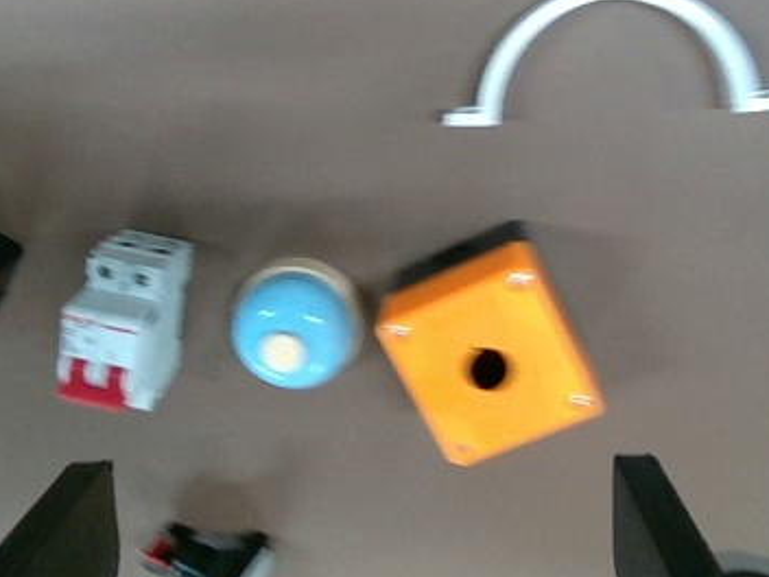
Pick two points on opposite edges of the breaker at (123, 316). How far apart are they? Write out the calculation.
Physical size ≈ 8.7 cm
Opposite edges: (113, 407), (133, 231)
Apparent size = √((133 - 113)² + (407 - 231)²) = 177 px
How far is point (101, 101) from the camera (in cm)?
42.0
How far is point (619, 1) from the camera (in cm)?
38.6
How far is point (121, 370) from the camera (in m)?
0.384
